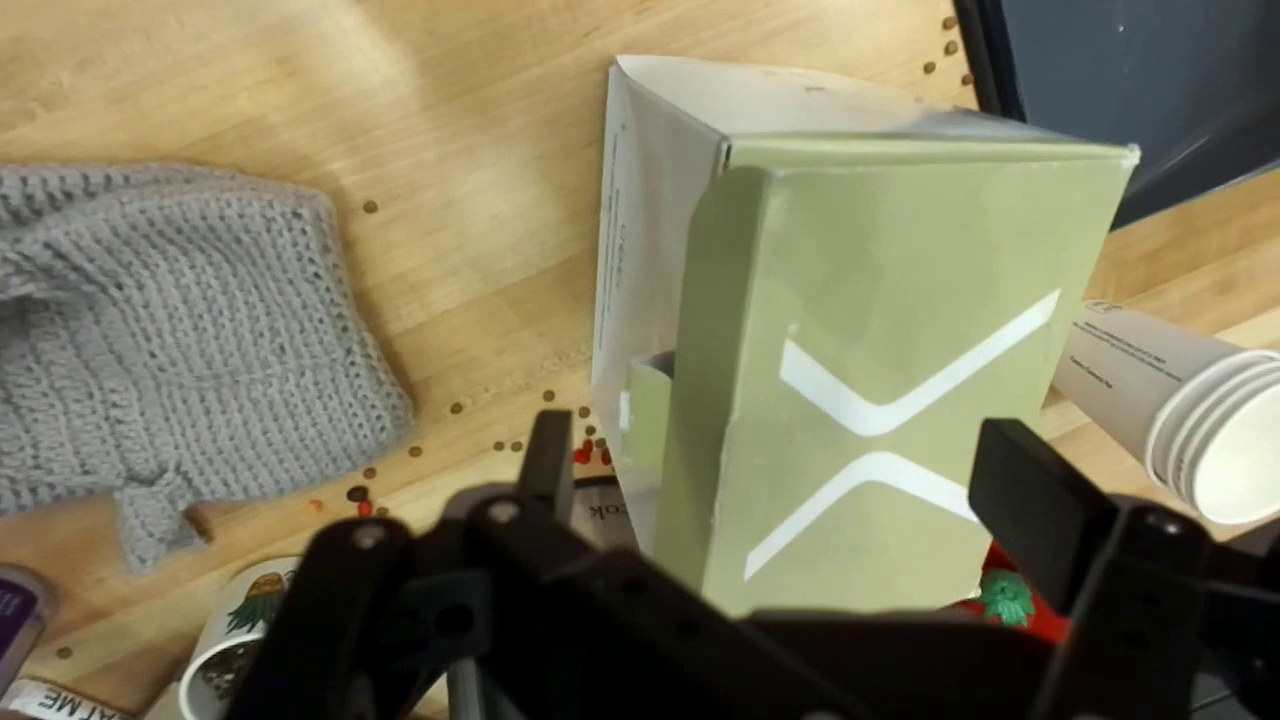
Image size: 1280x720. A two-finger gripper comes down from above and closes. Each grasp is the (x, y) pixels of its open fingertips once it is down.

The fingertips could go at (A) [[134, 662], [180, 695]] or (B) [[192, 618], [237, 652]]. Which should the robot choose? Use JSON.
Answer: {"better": "B", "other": "misses"}

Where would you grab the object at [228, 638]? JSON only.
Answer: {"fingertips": [[193, 617], [241, 649]]}

